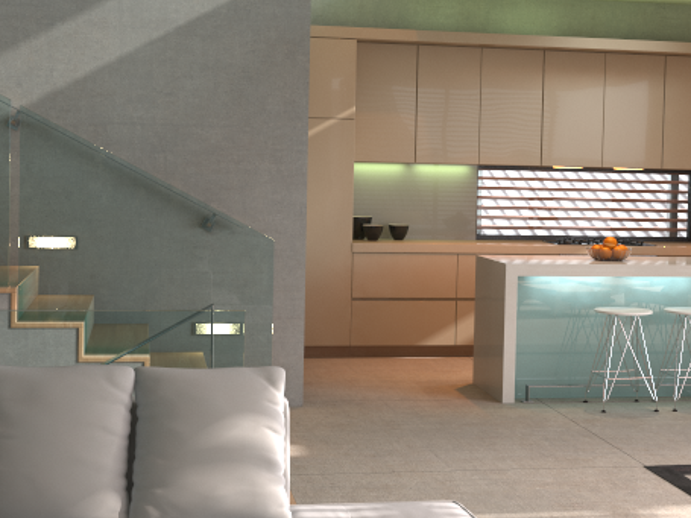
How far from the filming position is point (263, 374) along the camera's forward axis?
4.25 meters

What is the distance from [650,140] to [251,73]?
416 cm

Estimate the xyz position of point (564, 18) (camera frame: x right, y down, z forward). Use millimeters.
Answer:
(1848, -2029, 11200)

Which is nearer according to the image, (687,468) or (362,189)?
(687,468)

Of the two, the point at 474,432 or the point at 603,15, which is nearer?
the point at 474,432

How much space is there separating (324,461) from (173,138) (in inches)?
93.4

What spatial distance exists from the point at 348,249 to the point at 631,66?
2.82 meters

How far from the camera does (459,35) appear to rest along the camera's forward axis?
34.3 ft

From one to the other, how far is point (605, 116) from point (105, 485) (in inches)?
300

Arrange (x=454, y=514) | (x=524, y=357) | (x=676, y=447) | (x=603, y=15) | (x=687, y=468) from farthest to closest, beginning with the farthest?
1. (x=603, y=15)
2. (x=524, y=357)
3. (x=676, y=447)
4. (x=687, y=468)
5. (x=454, y=514)

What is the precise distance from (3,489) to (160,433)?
475mm

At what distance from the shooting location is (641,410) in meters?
8.40

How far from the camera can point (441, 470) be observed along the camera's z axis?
6.69 metres

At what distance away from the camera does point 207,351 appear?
15.9 feet

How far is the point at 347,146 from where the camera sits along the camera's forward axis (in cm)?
1039

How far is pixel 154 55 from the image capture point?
26.7 ft

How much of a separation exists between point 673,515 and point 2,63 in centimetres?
466

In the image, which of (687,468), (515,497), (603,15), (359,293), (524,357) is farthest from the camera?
(603,15)

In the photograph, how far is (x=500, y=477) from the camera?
6.54 metres

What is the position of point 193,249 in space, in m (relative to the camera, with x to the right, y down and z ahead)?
(-0.77, -0.05, 6.92)

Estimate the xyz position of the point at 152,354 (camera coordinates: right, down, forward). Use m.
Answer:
(-0.68, 0.34, 4.81)

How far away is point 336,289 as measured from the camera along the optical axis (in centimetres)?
1046

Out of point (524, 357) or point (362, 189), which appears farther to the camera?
point (362, 189)
